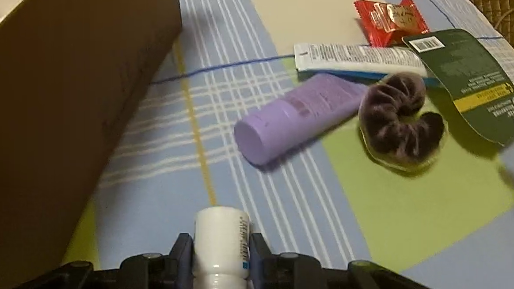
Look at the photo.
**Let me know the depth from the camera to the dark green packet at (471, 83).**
About 19.2 cm.

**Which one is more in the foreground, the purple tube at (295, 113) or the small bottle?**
The closer one is the small bottle.

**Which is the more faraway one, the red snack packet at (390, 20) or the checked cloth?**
I think the red snack packet.

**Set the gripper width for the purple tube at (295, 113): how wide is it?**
Approximately 3.4 cm.

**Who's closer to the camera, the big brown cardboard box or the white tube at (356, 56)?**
The big brown cardboard box is nearer.

